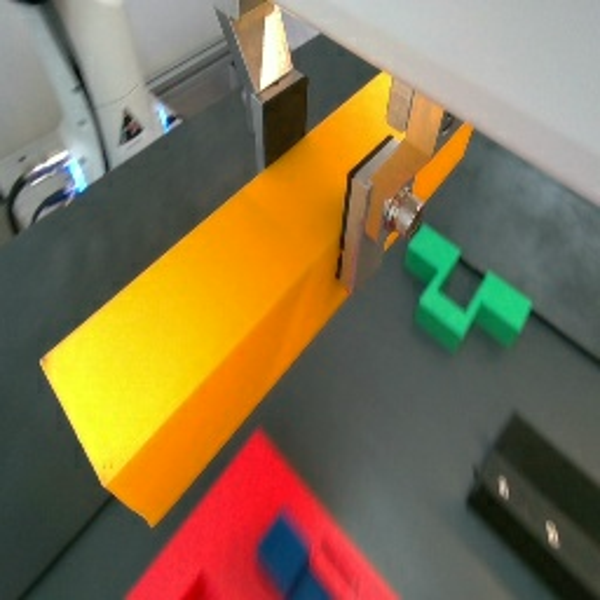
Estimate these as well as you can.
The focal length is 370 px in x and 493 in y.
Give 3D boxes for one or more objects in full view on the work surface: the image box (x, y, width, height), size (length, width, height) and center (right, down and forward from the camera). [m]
- green plastic block: [405, 225, 127, 127], [0.161, 0.106, 0.030], [0.206, 0.002, 0.490] m

